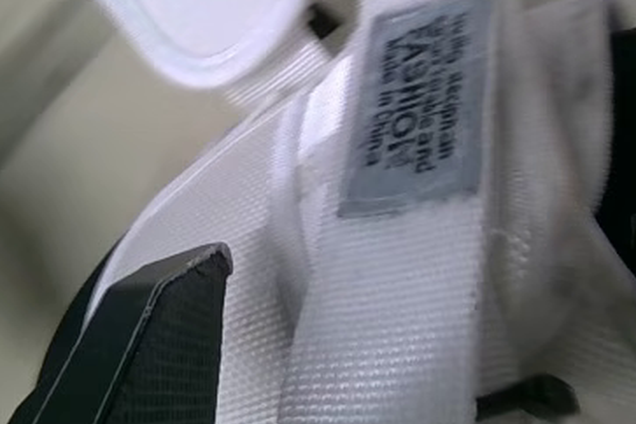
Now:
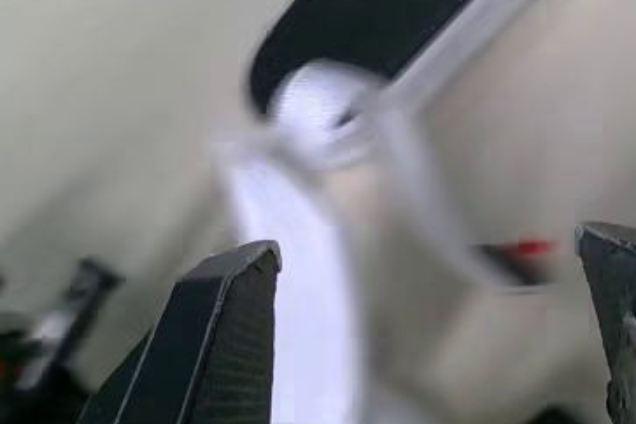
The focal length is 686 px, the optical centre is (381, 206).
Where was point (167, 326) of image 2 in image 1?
on the gripper
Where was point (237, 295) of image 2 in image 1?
on the gripper
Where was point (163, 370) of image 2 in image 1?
on the gripper
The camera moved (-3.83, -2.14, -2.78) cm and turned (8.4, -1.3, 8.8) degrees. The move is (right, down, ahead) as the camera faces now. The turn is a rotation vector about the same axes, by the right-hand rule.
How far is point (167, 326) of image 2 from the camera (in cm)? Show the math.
Match in image 1: it moves with the camera, so can't triangulate
Depth: about 7.3 cm
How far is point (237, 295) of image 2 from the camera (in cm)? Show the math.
Match in image 1: it moves with the camera, so can't triangulate
Depth: about 8.1 cm
